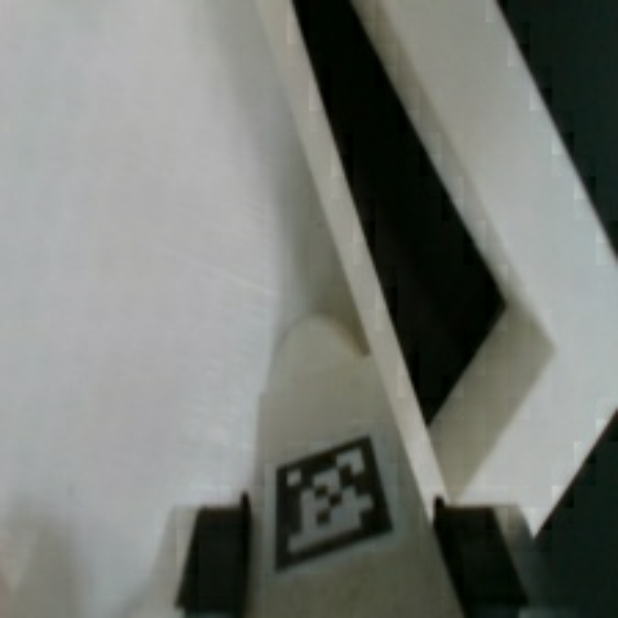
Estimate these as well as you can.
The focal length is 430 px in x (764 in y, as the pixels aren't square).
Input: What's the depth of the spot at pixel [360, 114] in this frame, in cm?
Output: 13.1 cm
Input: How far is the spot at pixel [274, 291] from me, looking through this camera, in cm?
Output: 13.9 cm
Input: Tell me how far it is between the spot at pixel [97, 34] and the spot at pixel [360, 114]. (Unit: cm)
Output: 7.8 cm
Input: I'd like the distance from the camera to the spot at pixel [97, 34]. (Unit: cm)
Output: 12.8 cm
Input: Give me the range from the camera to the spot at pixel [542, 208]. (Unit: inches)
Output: 4.3 in
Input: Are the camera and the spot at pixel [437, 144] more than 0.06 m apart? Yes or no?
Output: Yes
